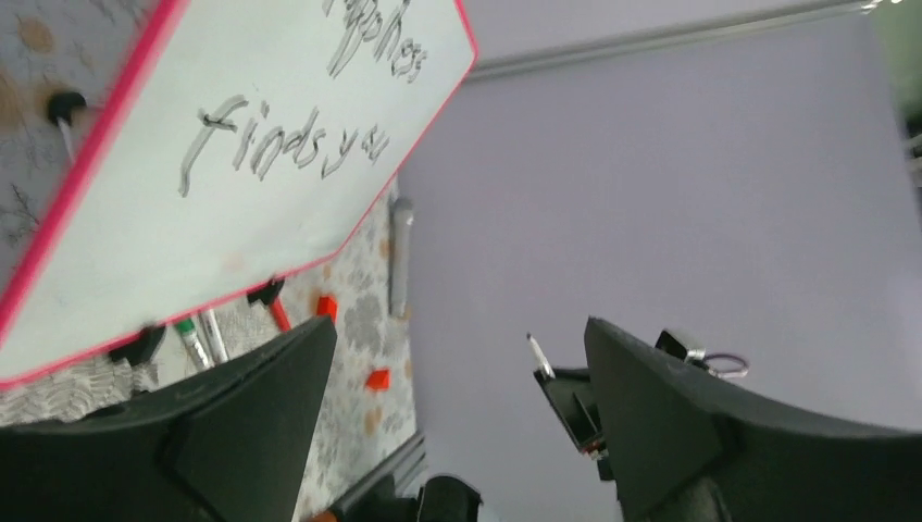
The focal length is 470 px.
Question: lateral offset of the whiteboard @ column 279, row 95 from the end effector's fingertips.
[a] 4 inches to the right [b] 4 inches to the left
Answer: [b] 4 inches to the left

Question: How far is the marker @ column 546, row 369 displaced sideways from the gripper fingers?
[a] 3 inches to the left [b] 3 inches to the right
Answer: [b] 3 inches to the right

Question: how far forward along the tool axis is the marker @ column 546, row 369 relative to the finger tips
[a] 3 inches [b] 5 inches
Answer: [b] 5 inches

